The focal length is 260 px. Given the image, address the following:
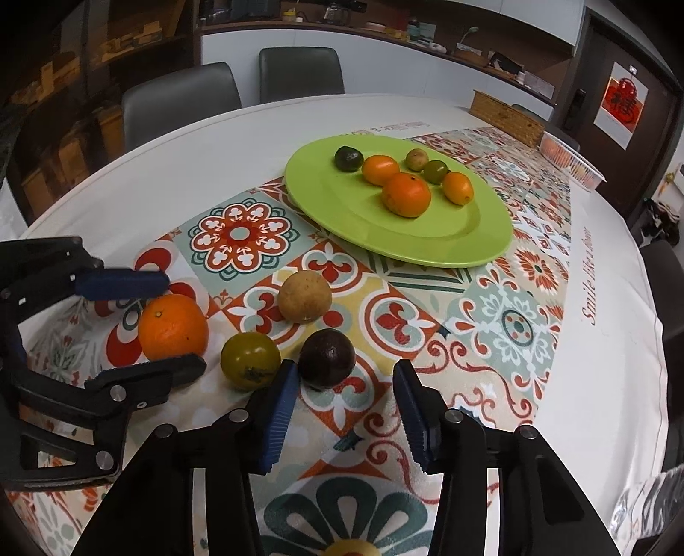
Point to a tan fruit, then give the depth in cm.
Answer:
(305, 296), 13.0 cm

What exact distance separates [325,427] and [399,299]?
0.297 ft

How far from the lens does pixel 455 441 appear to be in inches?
2.59

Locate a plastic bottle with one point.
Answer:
(650, 509)

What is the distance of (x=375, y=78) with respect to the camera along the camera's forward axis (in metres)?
1.075

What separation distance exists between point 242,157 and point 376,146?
0.523 feet

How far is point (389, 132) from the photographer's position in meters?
0.363

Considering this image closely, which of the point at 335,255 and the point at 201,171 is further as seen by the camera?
the point at 201,171

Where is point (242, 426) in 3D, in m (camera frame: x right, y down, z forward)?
(-0.033, 0.041, 0.071)

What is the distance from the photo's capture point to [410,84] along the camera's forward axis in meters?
1.277

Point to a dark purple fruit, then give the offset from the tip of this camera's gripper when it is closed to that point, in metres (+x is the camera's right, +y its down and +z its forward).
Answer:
[326, 358], offset (-0.010, -0.008, -0.014)

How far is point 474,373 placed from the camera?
14.1 centimetres

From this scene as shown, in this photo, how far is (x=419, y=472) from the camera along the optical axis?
10.5 centimetres

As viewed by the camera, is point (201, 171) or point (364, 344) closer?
point (364, 344)

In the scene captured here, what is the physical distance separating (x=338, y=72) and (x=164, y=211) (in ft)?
3.518

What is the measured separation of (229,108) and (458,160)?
2.299 ft

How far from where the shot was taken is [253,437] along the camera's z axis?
71 mm

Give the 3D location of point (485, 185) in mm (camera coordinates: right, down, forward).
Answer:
(157, -123, 249)

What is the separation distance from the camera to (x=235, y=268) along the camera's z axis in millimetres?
164

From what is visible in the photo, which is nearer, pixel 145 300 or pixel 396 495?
pixel 396 495
